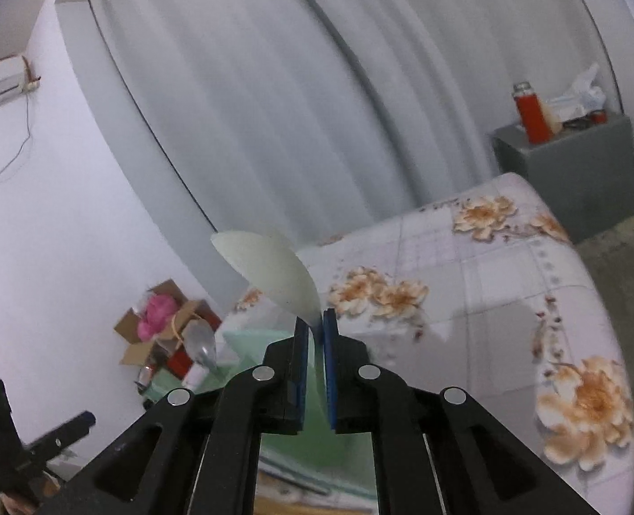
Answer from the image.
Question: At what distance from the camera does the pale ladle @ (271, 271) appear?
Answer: Maybe 0.106 m.

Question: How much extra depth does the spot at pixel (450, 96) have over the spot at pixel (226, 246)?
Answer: Depth difference is 0.590 m.

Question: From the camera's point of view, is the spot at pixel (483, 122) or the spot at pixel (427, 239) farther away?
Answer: The spot at pixel (483, 122) is the more distant one.

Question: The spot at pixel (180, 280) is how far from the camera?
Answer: About 1.230 m.

